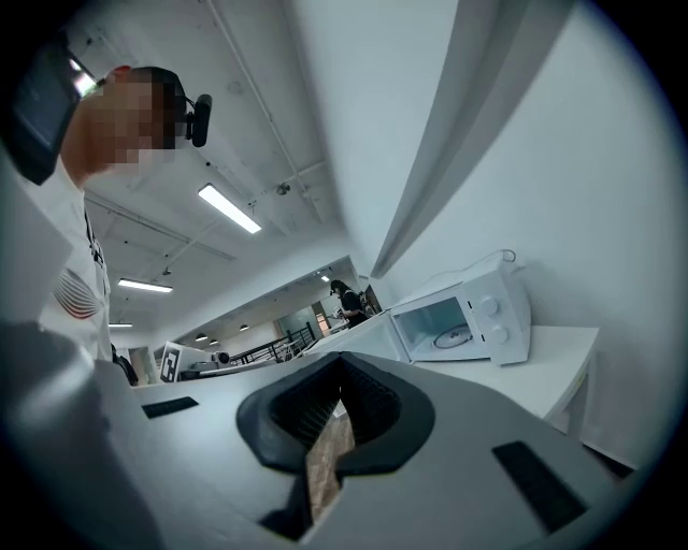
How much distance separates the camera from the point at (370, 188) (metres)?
1.117 m.
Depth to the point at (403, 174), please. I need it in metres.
I'd estimate 0.648 m.
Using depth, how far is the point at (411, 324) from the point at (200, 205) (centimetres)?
I'd say 308.6 cm.
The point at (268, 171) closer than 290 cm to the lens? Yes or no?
yes
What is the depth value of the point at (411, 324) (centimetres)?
Depth: 67.2 cm.
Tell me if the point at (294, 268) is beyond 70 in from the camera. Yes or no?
yes
